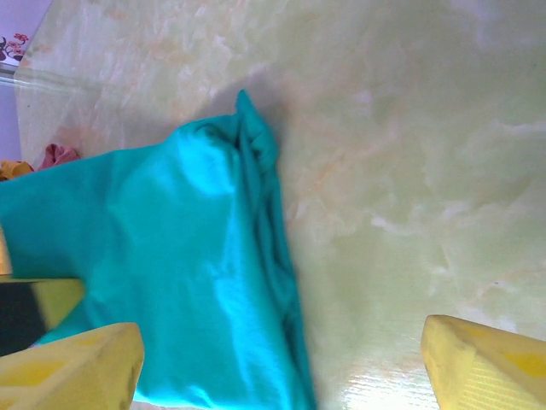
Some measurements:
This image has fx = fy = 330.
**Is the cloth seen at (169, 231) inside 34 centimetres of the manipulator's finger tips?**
yes

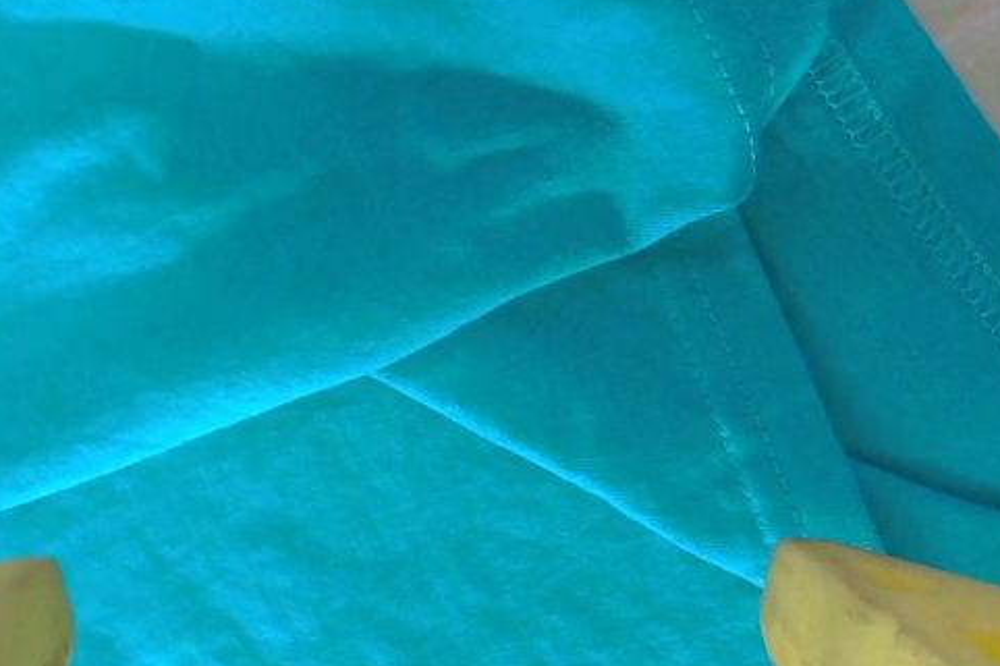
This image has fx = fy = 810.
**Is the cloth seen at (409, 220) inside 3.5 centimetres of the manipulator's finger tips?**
no

